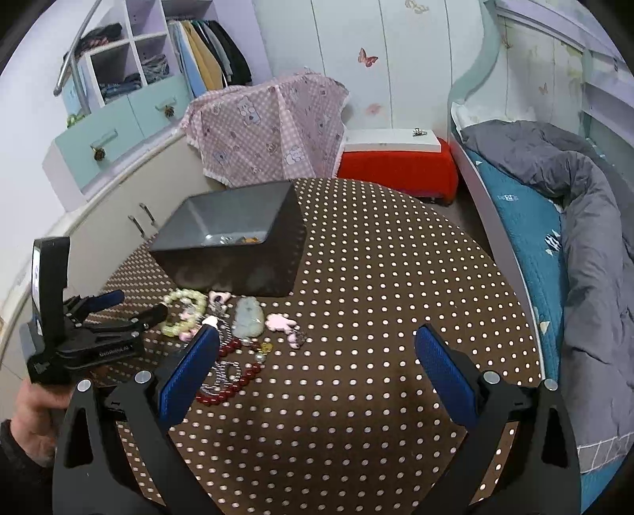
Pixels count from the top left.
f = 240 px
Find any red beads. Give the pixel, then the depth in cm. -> (245, 381), 16.7 cm
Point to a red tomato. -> Not visible.
